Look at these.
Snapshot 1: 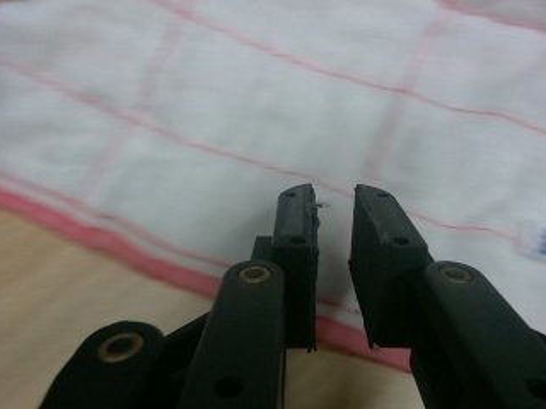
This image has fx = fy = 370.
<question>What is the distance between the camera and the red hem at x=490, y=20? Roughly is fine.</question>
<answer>6 inches</answer>
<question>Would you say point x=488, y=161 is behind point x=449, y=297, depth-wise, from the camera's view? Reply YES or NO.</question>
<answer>YES</answer>
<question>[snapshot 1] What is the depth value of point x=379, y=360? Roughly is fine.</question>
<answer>4 inches</answer>
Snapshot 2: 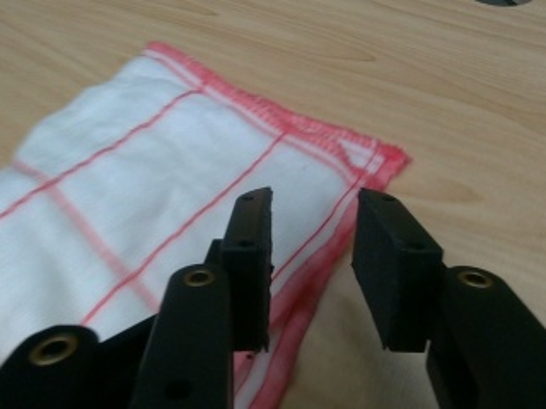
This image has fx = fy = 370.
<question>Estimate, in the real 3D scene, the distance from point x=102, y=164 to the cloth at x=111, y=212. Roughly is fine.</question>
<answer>1 inch</answer>
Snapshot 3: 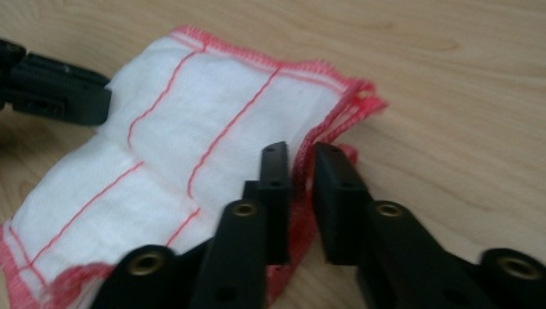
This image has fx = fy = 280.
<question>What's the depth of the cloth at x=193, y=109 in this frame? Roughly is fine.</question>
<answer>5 inches</answer>
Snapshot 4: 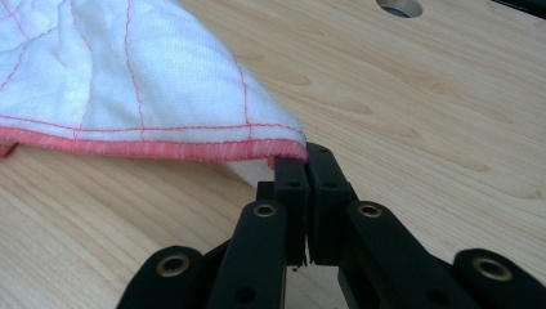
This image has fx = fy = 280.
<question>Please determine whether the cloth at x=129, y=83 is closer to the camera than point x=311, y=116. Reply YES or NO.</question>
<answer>YES</answer>
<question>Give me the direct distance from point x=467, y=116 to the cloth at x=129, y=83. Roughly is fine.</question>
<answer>9 inches</answer>
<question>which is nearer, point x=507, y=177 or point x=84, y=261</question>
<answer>Point x=84, y=261</answer>
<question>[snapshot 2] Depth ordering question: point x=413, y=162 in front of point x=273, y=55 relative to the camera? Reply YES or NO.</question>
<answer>YES</answer>
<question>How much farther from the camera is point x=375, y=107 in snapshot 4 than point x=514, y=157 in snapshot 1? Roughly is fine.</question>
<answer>3 inches</answer>
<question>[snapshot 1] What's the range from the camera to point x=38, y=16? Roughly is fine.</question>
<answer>7 inches</answer>
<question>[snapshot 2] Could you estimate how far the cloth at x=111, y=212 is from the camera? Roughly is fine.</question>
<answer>5 inches</answer>
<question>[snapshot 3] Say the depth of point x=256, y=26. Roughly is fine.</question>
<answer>8 inches</answer>
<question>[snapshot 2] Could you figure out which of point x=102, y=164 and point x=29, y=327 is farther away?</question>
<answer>Point x=102, y=164</answer>
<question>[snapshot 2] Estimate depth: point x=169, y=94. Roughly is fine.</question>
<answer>7 inches</answer>
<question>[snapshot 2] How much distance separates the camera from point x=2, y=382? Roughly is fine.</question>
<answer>2 inches</answer>
